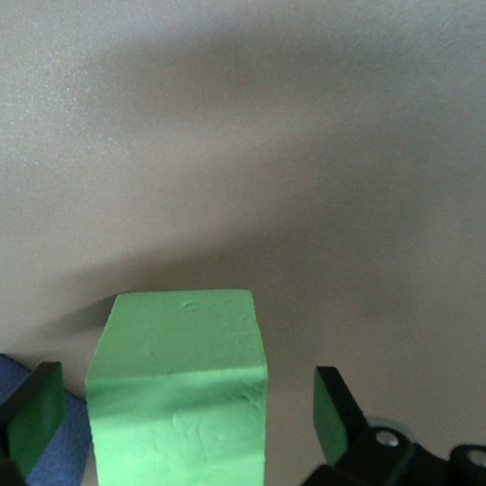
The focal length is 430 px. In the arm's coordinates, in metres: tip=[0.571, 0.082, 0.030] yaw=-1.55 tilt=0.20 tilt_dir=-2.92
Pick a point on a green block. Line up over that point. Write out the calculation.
Green block: pixel (176, 384)
Where the gripper would land: (188, 388)
Error right in the image ≈ -0.003 m
Error up in the image ≈ 0.019 m
Image right, in the arm's axes = (cos(yaw), sin(yaw)) = (cos(-1.55), sin(-1.55)) = (0.021, -1.000)
Image up, in the arm's axes = (-sin(yaw), cos(yaw)) = (1.000, 0.021)
Move = error right × image right + error up × image up = -0.003 × (0.021, -1.000) + 0.019 × (1.000, 0.021) = (0.019, 0.003) m
Target = tip + move = (0.571, 0.082) + (0.019, 0.003) = (0.590, 0.085) m
Distance to move = √(0.019² + 0.003²) = 0.019 m
Lined up before moving (within 0.02 m)? 0.019 < 0.02, so yes
